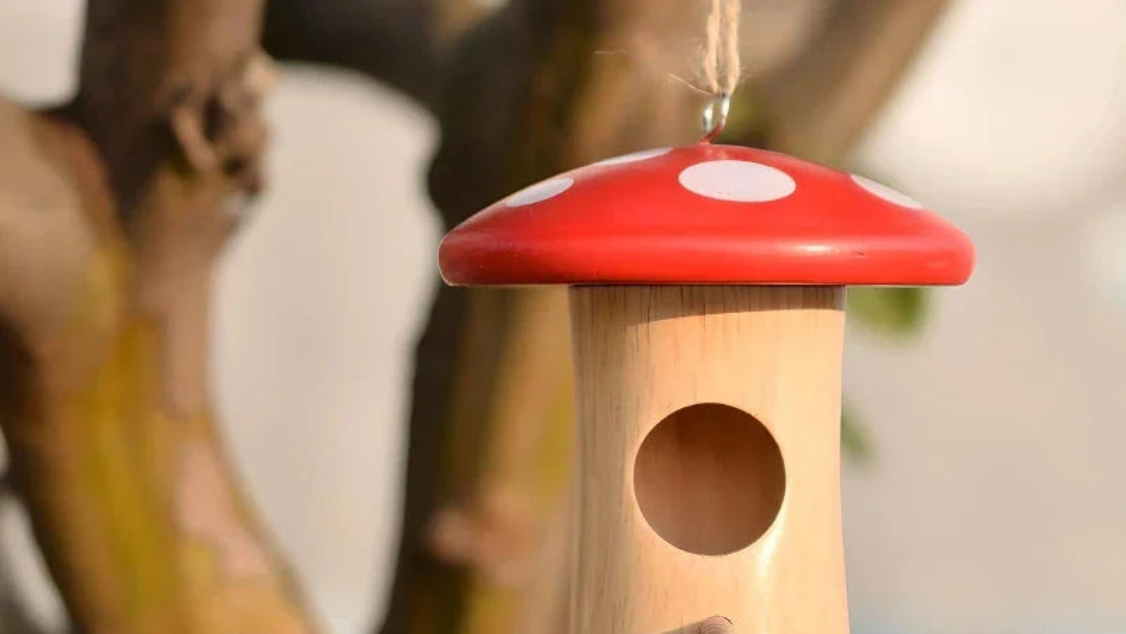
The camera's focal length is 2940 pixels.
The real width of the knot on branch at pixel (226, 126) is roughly 1.0 inches.
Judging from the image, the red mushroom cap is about 3.6 inches long.
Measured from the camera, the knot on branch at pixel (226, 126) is 27.1 inches away.
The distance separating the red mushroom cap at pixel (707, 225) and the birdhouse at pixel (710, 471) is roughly 4.0 inches.
